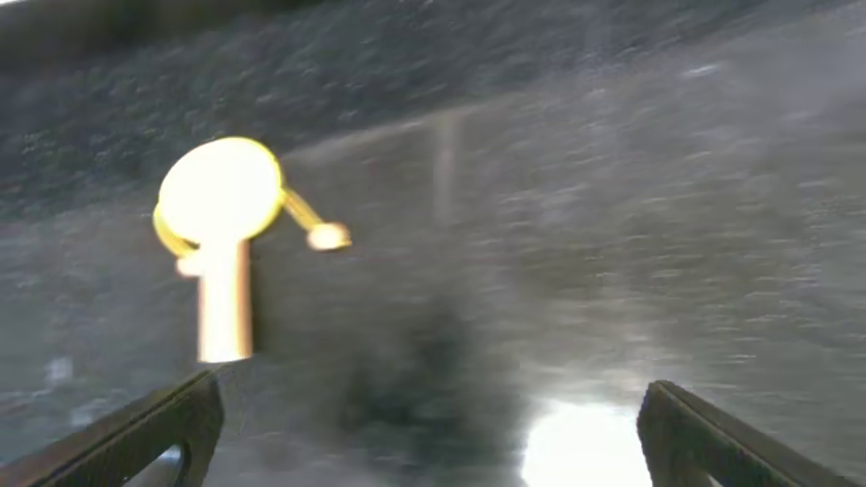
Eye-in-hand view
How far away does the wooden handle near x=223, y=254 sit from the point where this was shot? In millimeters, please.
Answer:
188 millimeters.
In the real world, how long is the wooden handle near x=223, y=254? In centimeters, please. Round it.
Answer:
5 centimeters.
